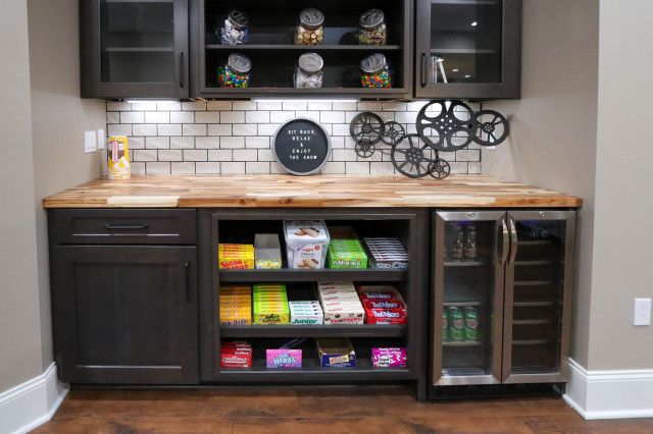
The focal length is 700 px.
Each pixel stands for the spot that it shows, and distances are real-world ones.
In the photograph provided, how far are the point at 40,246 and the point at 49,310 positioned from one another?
0.29 m

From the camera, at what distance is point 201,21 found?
336 cm

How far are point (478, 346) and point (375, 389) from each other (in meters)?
0.49

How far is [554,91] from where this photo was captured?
122 inches

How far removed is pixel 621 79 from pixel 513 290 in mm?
943

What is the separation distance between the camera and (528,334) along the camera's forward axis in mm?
3014

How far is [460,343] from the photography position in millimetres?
3033

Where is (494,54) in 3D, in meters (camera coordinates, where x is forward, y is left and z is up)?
(3.48, -0.83, 0.80)

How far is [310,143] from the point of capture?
3820 mm

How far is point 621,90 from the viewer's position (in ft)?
8.96

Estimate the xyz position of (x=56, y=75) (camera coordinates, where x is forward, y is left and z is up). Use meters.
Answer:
(3.02, 1.16, 0.61)

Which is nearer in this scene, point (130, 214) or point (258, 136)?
point (130, 214)

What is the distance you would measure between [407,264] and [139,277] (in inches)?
44.4

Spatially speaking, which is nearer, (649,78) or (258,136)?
(649,78)

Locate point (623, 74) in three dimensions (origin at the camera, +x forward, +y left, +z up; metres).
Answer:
(2.72, -1.15, 0.55)

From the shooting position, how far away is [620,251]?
282 centimetres

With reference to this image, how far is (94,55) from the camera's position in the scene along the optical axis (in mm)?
3379

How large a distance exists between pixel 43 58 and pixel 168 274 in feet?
3.31

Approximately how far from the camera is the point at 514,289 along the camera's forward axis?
298 centimetres

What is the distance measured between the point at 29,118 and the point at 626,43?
7.56ft

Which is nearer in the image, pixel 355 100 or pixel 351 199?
pixel 351 199
